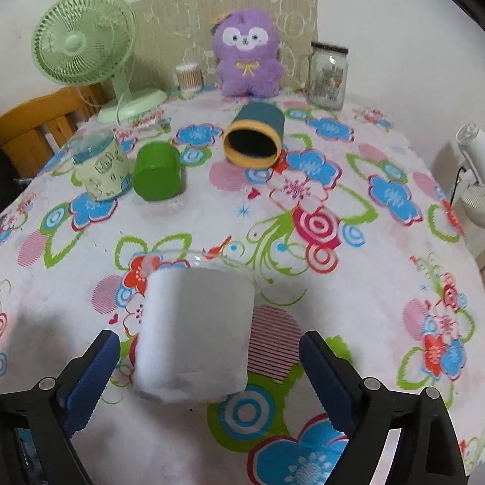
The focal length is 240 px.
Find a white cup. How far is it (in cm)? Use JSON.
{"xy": [195, 332], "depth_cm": 11.0}
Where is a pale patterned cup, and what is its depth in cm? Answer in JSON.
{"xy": [101, 166], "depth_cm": 22.4}
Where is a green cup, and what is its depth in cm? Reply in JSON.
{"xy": [158, 176], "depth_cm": 22.3}
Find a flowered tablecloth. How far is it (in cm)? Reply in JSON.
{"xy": [348, 274], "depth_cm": 17.8}
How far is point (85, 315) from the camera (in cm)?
19.1
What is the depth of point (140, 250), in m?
0.22
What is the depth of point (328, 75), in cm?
29.4
